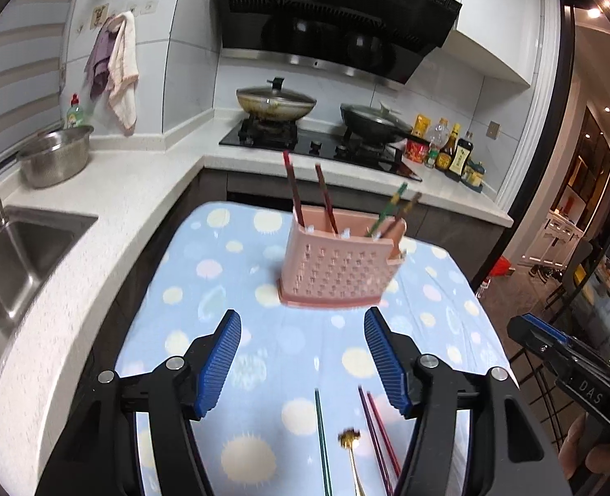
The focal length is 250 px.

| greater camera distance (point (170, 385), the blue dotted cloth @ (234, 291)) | the blue dotted cloth @ (234, 291) |
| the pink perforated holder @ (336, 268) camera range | 13.9 inches |
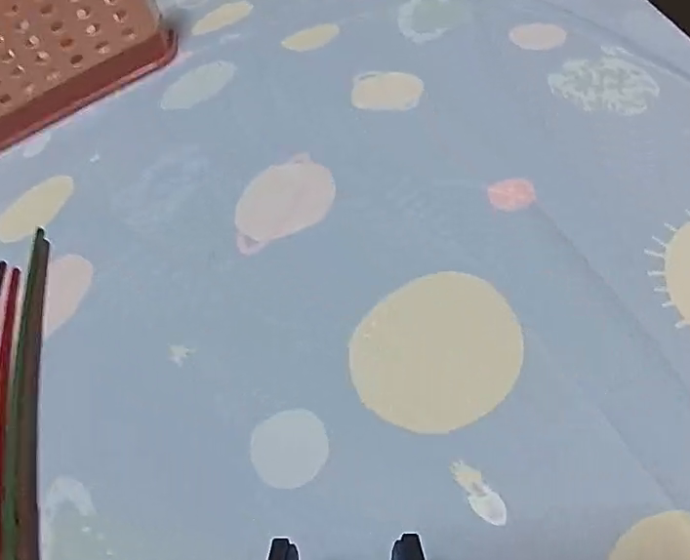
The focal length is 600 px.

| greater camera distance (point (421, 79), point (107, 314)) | point (421, 79) |
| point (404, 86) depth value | 10.7 inches |
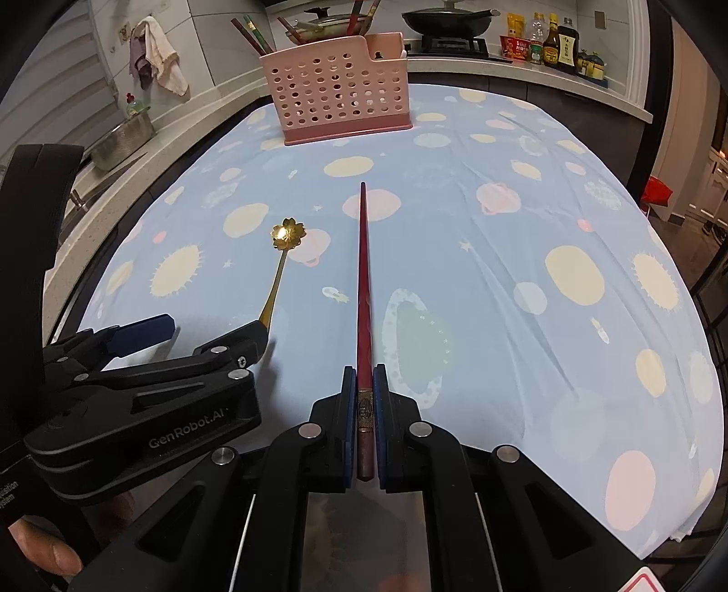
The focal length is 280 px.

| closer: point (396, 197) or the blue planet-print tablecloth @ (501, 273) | the blue planet-print tablecloth @ (501, 273) |
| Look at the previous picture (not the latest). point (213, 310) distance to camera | 8.2 inches |
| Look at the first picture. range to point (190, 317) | 12.9 inches |
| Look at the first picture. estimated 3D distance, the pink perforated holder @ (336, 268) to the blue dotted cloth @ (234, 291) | 6.5 inches |
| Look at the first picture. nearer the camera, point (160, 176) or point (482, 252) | point (160, 176) |
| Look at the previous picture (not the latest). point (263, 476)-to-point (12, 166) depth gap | 7.2 inches |
